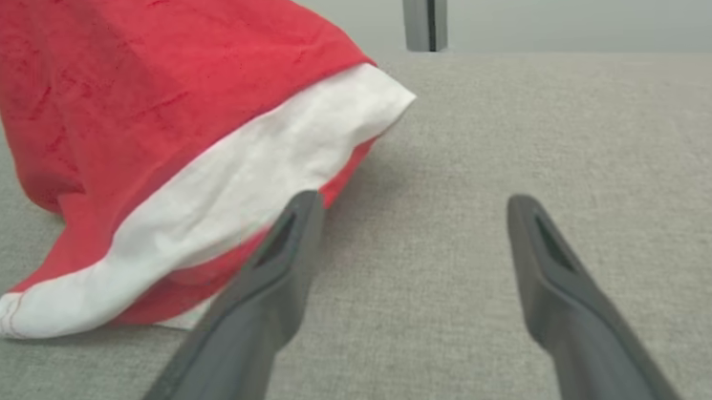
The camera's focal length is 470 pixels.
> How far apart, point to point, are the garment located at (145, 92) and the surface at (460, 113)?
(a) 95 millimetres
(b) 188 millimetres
(b)
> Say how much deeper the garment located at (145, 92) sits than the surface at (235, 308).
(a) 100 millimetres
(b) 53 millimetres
(a)
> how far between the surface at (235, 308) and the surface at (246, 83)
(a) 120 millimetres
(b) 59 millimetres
(a)
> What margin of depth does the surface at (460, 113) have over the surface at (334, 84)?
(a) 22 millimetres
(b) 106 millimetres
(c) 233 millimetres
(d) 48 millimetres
(b)
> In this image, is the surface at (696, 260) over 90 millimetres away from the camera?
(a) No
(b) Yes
(b)
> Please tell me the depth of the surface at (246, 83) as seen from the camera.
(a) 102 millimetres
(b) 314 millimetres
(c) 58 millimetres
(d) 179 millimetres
(d)
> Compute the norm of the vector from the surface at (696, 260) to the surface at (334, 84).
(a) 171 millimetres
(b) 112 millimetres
(a)
